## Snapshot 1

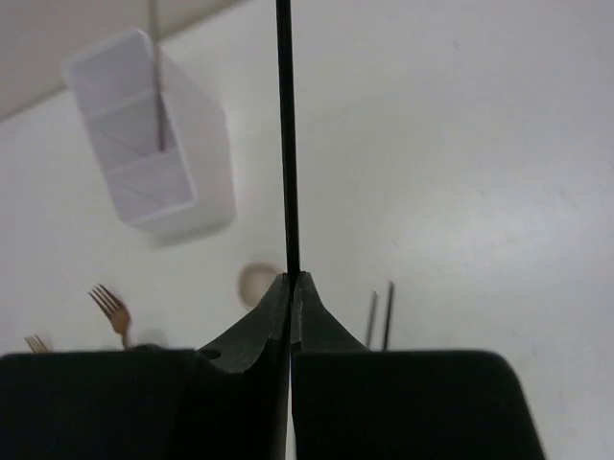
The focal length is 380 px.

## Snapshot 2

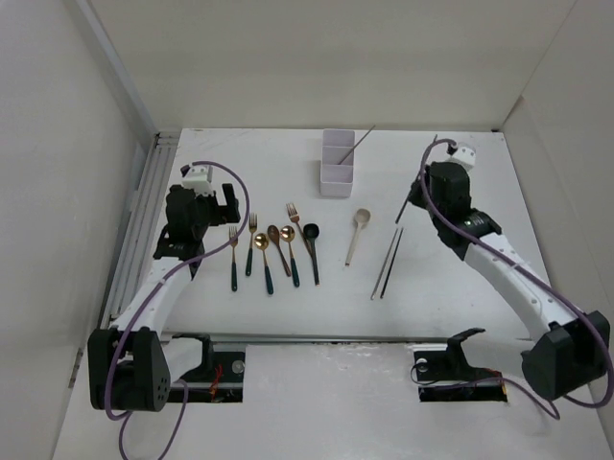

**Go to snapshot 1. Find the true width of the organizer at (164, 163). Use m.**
0.142 metres

